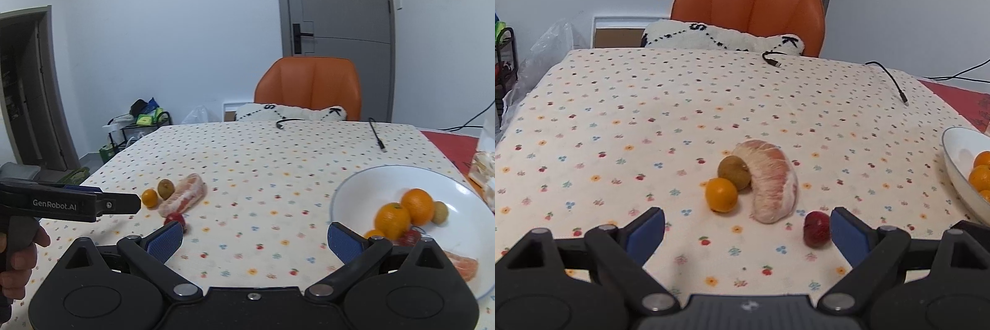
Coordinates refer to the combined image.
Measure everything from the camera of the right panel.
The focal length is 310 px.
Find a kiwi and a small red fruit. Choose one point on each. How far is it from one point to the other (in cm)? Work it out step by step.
Kiwi: at (734, 171), depth ≈ 23.9 cm
Small red fruit: at (816, 229), depth ≈ 20.4 cm
Offset in the image plane ≈ 6.9 cm
Depth offset = 23.9 − 20.4 = 3.5 cm
Straight-line distance = √(offset in the image plane² + depth offset²) = √(6.9² + 3.5²) = 7.7 cm
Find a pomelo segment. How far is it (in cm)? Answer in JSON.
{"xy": [772, 182], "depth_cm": 24.1}
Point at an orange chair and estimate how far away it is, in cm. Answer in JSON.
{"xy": [752, 7], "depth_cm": 94.1}
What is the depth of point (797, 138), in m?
0.332
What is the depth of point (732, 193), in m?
0.221
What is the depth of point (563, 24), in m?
1.262
